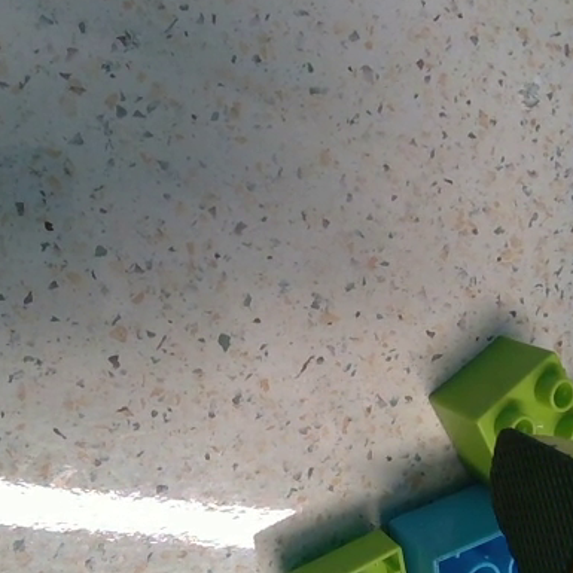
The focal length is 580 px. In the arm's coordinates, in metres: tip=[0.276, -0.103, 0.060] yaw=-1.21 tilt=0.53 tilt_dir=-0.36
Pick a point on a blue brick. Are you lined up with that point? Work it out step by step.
Blue brick: pixel (462, 557)
Spot straight below the gripper: (142, 376)
Gap right in the picture ≈ 0.082 m
Gap up in the picture ≈ -0.052 m
Picture right, in the arm's axes = (cos(yaw), sin(yaw)) = (cos(-1.21), sin(-1.21)) = (0.353, -0.936)
Picture up, in the arm's axes = (-sin(yaw), cos(yaw)) = (0.936, 0.353)
Move = gap right · picture right + gap up · picture up = 0.082 · (0.353, -0.936) + (-0.052) · (0.936, 0.353) = (-0.020, -0.095) m
Target = tip + move = (0.276, -0.103) + (-0.020, -0.095) = (0.256, -0.198) m
Distance to move = √((-0.020)² + (-0.095)²) = 0.097 m
Lined up (within 0.02 m)? 0.097 ≥ 0.02, so no
